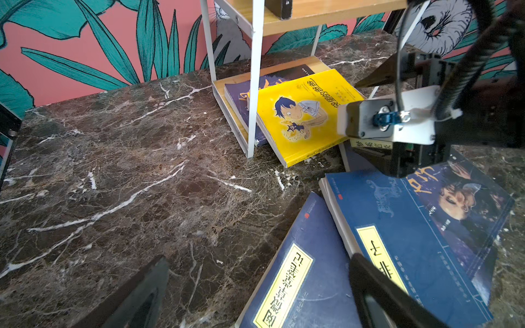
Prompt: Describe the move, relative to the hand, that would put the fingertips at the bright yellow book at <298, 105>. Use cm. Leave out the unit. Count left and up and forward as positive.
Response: [-7.9, 1.8, 27.9]

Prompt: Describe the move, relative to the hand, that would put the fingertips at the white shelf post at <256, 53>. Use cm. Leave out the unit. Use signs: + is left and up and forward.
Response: [-0.2, 9.3, 16.8]

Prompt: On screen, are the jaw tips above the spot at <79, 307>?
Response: yes

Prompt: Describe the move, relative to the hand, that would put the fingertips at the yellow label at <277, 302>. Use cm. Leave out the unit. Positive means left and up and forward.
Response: [-2.5, -14.1, 5.6]

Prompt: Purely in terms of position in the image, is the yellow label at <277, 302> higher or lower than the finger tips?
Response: lower

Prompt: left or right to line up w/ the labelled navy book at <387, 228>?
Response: right

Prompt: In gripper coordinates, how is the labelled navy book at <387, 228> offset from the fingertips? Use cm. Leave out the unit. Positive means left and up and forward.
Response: [-17.1, -9.4, 11.1]

